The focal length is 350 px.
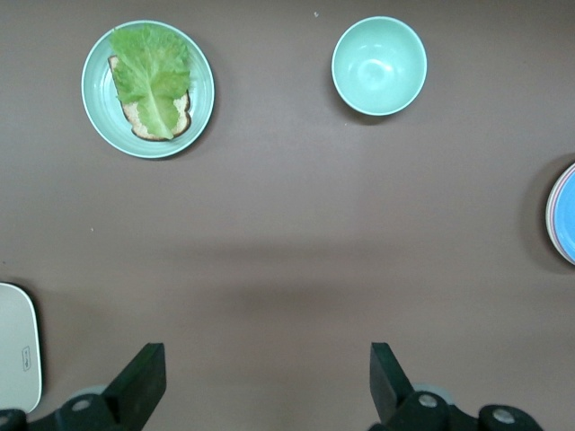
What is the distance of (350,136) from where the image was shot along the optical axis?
1.796 feet

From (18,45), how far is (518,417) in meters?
0.72

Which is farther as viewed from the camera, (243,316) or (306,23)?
(243,316)

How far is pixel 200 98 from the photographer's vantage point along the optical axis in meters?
0.53

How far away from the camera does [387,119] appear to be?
544 millimetres

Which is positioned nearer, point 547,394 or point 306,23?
point 306,23

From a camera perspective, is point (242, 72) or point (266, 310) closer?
point (242, 72)

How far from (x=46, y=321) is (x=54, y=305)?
3.2 cm

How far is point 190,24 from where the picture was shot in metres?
0.53

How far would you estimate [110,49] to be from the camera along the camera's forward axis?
52.0 centimetres

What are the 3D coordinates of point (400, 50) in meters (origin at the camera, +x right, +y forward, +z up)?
(0.163, 0.513, 0.250)

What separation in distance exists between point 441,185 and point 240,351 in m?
0.43

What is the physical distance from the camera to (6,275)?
579 millimetres

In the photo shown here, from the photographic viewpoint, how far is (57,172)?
55.6 cm

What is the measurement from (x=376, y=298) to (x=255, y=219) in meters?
0.24

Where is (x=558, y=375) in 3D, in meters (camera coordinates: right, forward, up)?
(0.460, 0.594, -0.269)

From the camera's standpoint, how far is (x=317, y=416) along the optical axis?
0.61 metres
